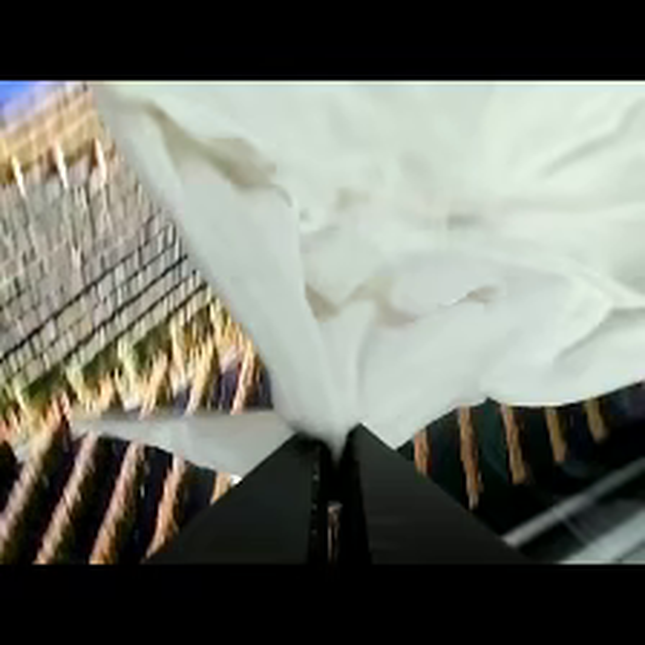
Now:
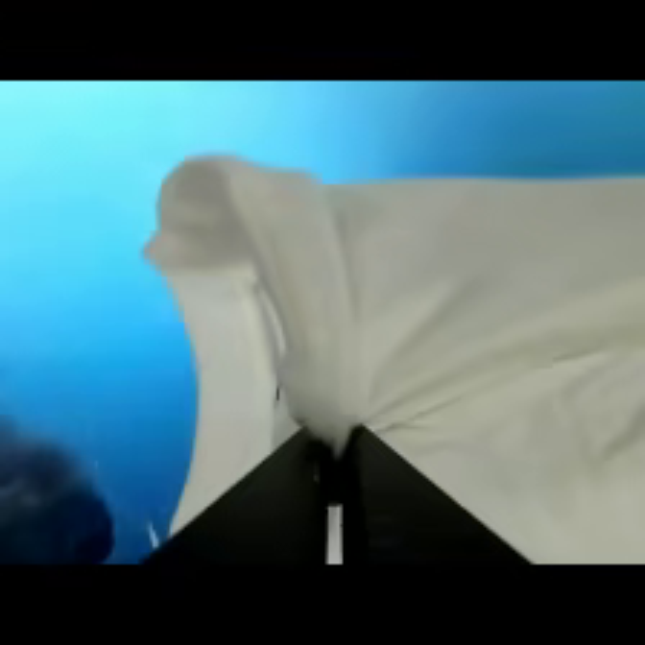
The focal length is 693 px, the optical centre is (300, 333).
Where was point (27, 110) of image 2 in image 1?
out of view
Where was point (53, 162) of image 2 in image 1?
out of view
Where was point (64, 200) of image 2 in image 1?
out of view
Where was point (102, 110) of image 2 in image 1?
out of view
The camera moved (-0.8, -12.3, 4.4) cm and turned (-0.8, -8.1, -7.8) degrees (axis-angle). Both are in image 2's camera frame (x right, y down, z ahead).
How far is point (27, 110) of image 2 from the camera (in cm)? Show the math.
In image 1: out of view, so can't triangulate
Depth by eye ≈ 23.6 cm
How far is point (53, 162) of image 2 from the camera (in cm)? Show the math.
In image 1: out of view, so can't triangulate
Depth by eye ≈ 24.1 cm
